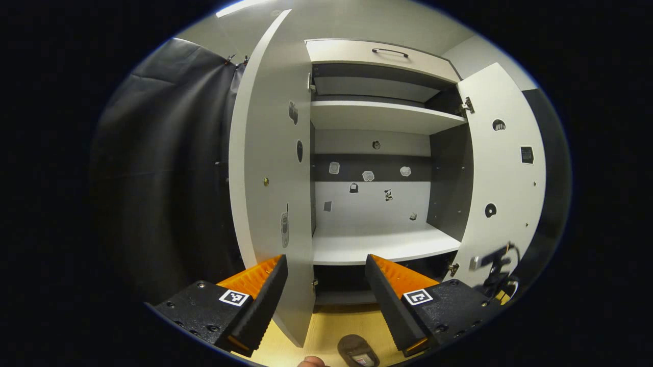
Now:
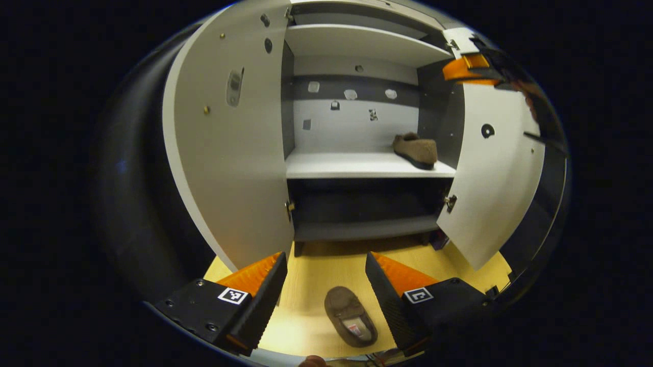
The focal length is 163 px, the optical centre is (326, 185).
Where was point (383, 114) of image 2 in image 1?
[398, 194]
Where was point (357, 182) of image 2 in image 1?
hidden
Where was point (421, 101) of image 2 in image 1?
[433, 174]
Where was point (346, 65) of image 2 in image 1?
[364, 142]
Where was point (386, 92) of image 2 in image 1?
[401, 169]
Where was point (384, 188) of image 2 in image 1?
hidden
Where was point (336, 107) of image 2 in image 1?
[355, 189]
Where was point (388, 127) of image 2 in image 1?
[402, 207]
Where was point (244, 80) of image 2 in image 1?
[289, 215]
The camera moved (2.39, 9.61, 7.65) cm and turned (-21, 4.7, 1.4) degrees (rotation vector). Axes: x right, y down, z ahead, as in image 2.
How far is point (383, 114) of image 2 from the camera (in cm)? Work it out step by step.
Same point in image 1: (398, 194)
Lens distortion: too large to triangulate
Depth ~ 52.7 cm
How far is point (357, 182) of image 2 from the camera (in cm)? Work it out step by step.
Same point in image 1: hidden, so can't triangulate
Depth ~ 63.1 cm
